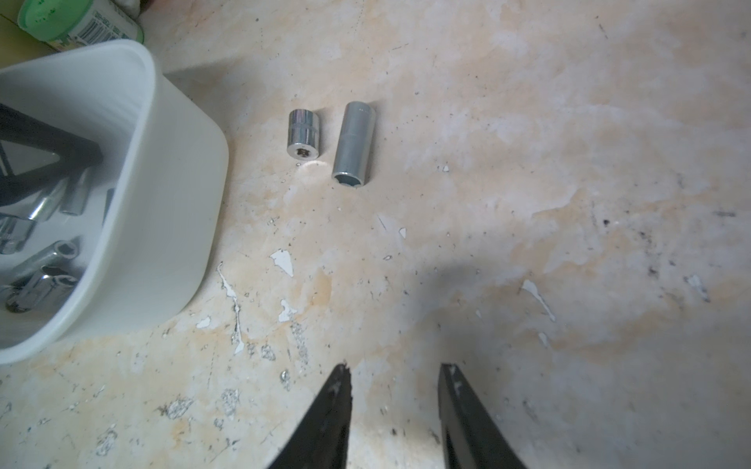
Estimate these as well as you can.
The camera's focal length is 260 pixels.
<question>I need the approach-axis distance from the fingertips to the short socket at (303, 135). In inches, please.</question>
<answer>4.3 inches.</answer>
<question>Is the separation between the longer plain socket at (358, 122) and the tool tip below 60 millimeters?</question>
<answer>No.</answer>
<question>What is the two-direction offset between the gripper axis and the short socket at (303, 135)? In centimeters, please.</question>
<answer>Left 5.3 centimeters, up 6.3 centimeters.</answer>
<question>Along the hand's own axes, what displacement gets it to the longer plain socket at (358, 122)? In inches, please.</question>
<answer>Left 0.7 inches, up 2.8 inches, forward 4.1 inches.</answer>
